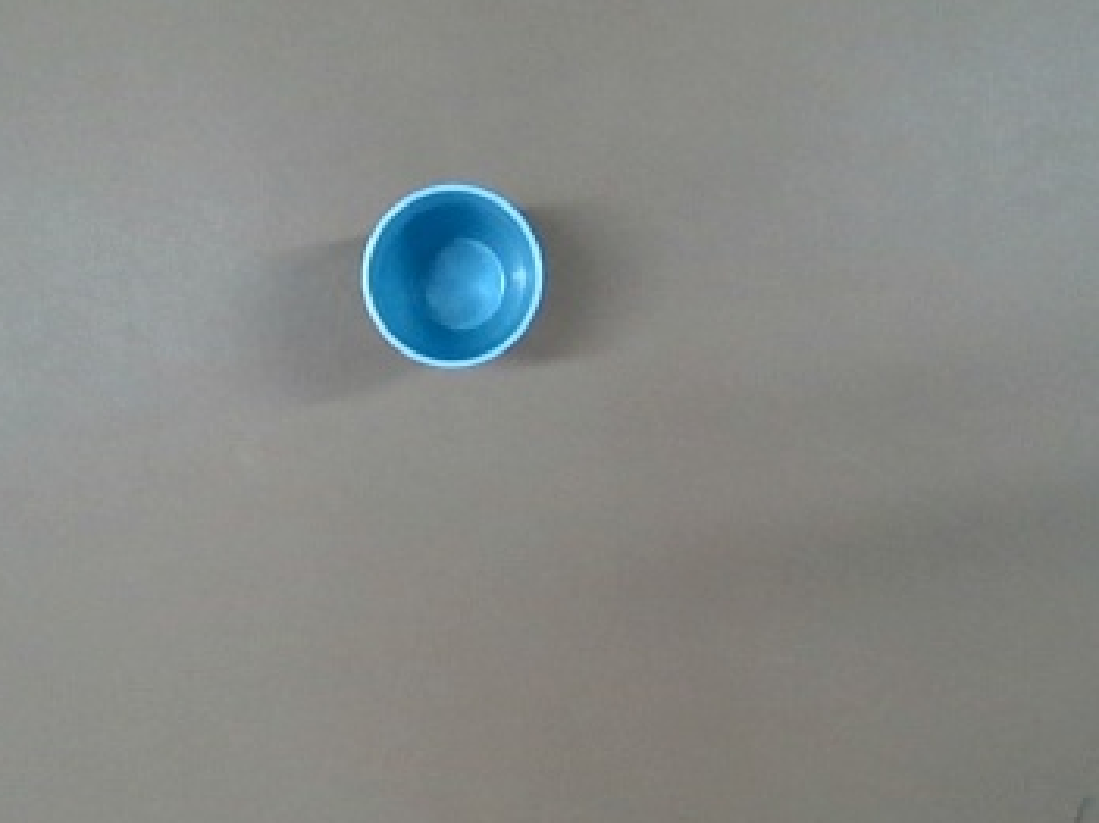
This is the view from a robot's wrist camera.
Query: Estimate the blue cup's real width, not how big it looks in the image. Measure in centimeters.
Result: I'd say 8.1 cm.
